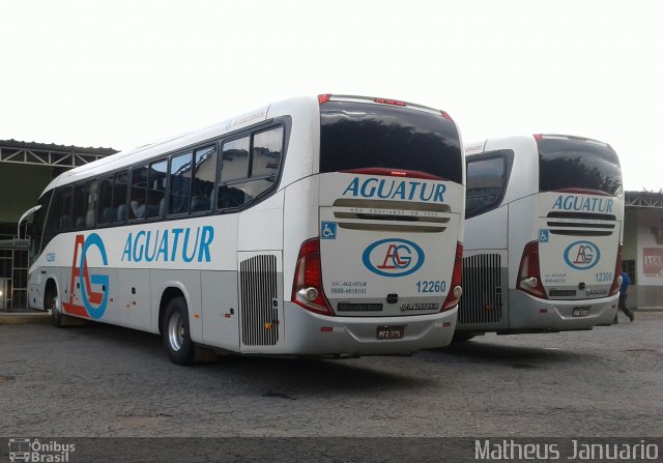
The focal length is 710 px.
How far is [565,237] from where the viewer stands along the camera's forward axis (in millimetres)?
10812

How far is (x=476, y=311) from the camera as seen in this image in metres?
11.1

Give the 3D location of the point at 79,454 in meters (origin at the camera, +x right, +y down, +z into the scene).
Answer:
(-1.93, 1.70, 5.41)

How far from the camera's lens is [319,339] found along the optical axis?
302 inches

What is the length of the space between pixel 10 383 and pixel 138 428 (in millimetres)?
3102

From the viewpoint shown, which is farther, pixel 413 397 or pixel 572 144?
pixel 572 144

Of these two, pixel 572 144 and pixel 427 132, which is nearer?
pixel 427 132

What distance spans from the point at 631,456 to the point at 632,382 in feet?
12.8

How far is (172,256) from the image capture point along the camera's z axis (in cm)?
1008

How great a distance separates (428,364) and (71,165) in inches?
648

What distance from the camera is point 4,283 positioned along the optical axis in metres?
31.6

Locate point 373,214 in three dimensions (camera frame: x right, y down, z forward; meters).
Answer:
(0.47, -0.19, 8.00)

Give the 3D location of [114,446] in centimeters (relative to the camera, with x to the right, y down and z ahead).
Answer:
(-172, 171, 561)

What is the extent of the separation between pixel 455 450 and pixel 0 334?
38.5 ft

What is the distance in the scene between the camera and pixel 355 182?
25.9ft

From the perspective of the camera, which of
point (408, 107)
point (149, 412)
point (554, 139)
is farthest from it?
point (554, 139)

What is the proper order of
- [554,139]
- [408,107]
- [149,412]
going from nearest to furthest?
[149,412], [408,107], [554,139]

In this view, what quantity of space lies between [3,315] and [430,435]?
576 inches

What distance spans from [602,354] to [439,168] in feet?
17.6

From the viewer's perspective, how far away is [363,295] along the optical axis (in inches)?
312

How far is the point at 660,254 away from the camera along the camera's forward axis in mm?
34812

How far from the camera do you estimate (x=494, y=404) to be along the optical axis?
7426mm

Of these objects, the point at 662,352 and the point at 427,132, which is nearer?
the point at 427,132
